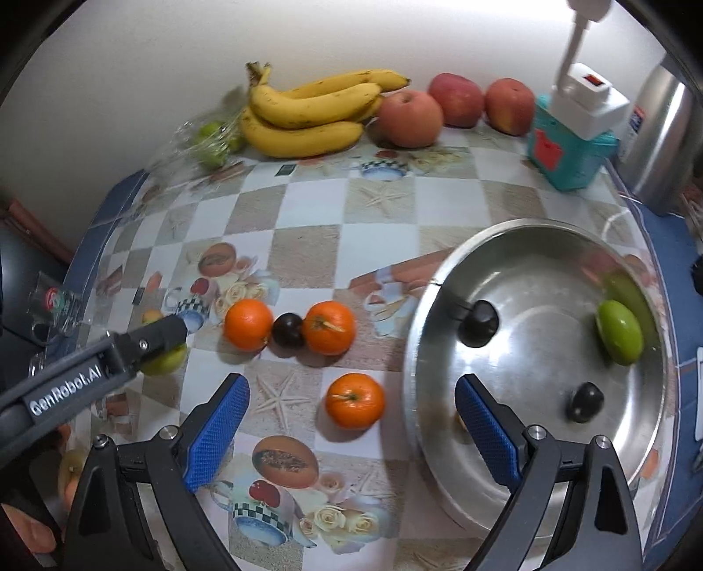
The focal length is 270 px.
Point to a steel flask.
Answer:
(659, 132)

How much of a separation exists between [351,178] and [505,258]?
17.1cm

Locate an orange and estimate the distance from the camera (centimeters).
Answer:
[355,401], 15.3 centimeters

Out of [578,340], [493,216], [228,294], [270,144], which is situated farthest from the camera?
[270,144]

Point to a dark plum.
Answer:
(585, 402)

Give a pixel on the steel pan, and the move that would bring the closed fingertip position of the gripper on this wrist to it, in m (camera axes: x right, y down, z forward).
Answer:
[440,281], offset (0.056, -0.050, 0.037)

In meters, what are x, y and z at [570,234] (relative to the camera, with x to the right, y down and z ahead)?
(0.179, -0.055, 0.160)

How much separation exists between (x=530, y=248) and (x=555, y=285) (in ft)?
0.131

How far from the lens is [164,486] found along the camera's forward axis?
4.5 centimetres

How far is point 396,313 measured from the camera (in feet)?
0.651

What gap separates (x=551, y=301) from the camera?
0.175 metres

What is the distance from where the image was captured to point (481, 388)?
0.096m

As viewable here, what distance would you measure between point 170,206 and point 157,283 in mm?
135

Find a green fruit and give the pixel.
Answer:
[620, 333]

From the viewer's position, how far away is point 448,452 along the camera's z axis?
0.145 m

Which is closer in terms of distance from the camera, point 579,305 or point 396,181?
point 579,305

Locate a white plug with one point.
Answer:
[590, 107]

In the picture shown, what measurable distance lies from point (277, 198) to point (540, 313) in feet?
0.906

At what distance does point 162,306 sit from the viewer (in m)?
0.253

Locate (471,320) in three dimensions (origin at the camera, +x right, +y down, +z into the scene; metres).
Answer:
(0.082, 0.012, 0.169)

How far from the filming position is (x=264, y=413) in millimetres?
188

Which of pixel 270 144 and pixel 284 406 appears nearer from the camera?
pixel 284 406

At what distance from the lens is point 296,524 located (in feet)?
0.483
